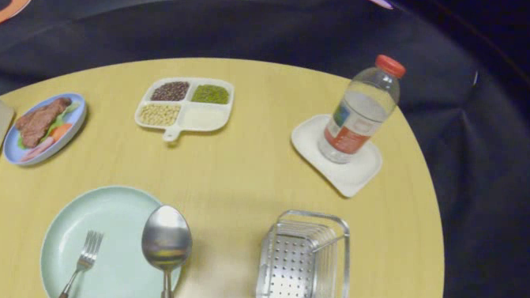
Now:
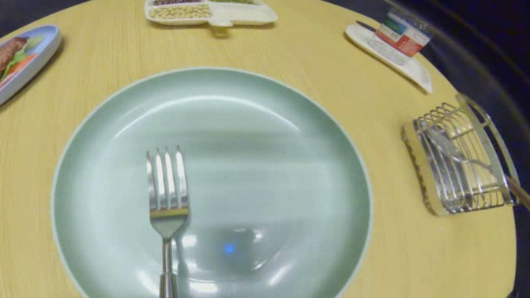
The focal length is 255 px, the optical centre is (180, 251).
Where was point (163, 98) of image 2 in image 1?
[107, 196]
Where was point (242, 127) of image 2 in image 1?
[137, 221]
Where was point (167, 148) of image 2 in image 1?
[99, 225]
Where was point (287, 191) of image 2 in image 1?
[142, 260]
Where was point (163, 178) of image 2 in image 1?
[91, 239]
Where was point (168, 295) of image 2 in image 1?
[68, 288]
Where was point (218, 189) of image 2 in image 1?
[112, 251]
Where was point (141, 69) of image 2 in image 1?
[115, 166]
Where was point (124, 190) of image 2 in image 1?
[75, 240]
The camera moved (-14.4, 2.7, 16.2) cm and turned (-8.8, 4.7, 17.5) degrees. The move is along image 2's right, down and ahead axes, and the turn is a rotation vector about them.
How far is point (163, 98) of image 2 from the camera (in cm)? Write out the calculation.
In image 1: (107, 196)
Lens distortion: too large to triangulate
Depth ~ 14.8 cm
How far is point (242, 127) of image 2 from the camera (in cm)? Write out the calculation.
In image 1: (137, 221)
Lens distortion: too large to triangulate
Depth ~ 15.3 cm
